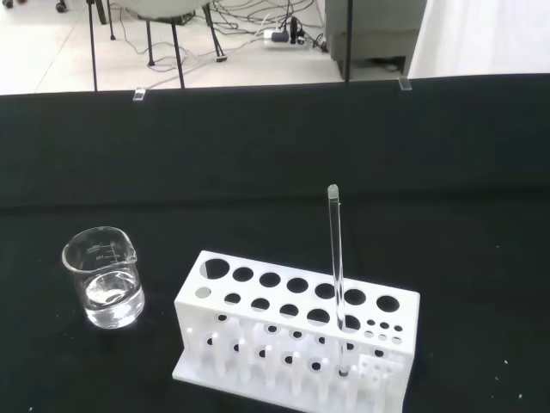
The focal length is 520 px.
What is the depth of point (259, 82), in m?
2.638
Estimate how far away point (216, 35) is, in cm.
281.4
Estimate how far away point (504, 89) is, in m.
0.969
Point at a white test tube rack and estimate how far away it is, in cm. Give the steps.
Location: (253, 348)
Edges: (178, 316), (412, 361)
Size in the image = √((412 - 178)² + (361 - 316)²) = 238 px
Physical size ≈ 22.5 cm
Depth = focal length × physical size / size in the image = 520 × 22.5 / 238 = 49.2 cm
